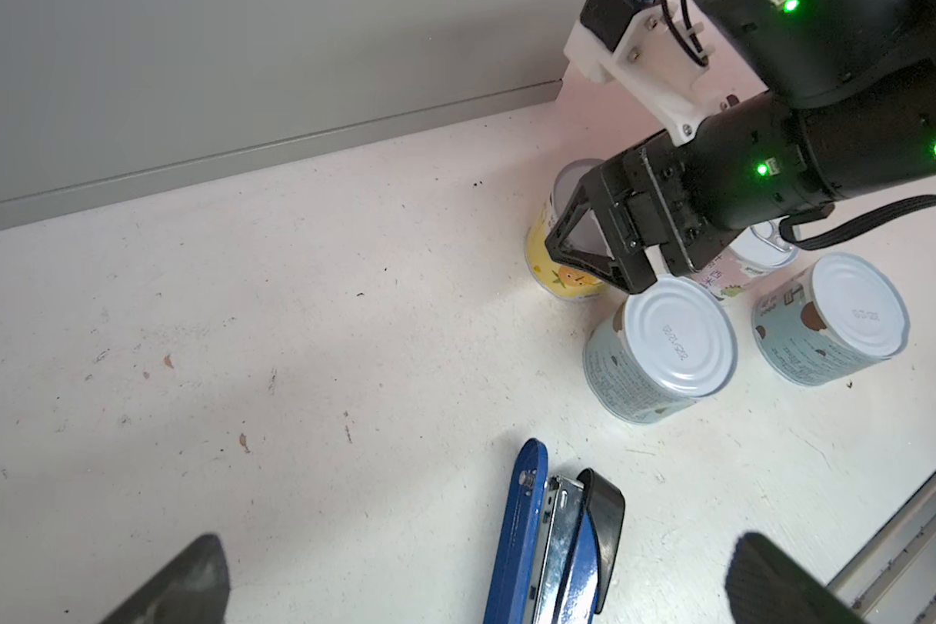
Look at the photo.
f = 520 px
The estimate for the length of the small can at (661, 352) is 9 centimeters.
The actual distance between the blue stapler at (564, 516) and the small can at (661, 352) is close to 10 centimeters.
The white-lidded can at (759, 250) appears at a camera distance of 36 centimeters.
